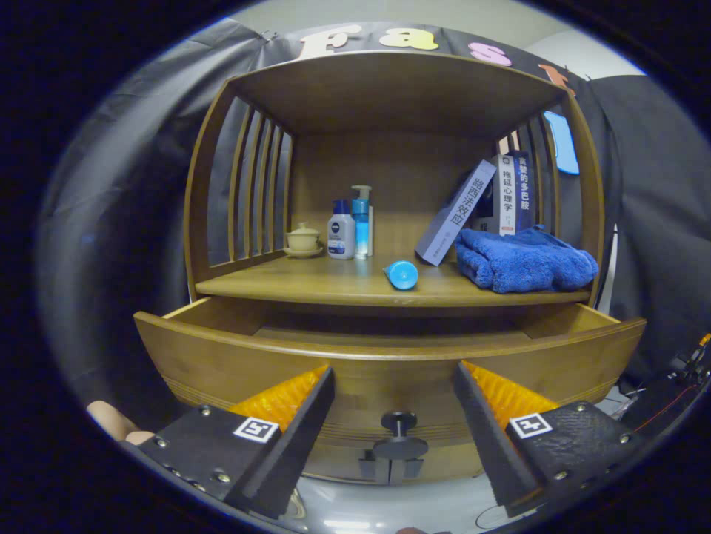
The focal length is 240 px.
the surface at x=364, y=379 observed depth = 14.2 cm
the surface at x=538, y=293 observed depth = 22.6 cm
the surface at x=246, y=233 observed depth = 42.8 cm
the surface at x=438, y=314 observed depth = 42.2 cm
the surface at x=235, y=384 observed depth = 15.9 cm
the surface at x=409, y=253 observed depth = 59.3 cm
